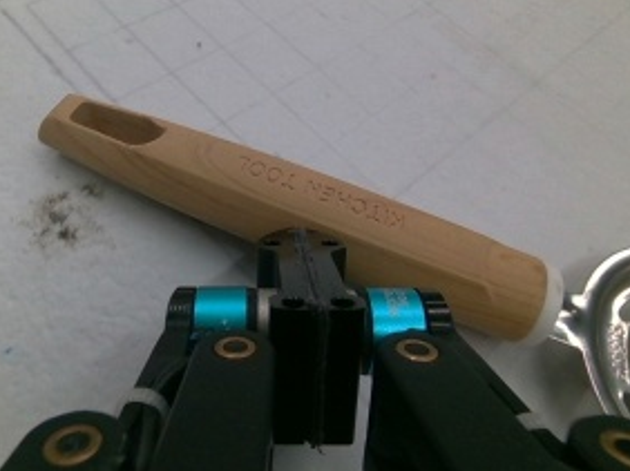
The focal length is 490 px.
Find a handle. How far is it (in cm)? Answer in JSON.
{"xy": [280, 204], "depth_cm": 9.5}
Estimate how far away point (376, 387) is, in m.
0.071
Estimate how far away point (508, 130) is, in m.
0.151
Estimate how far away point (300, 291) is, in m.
0.079
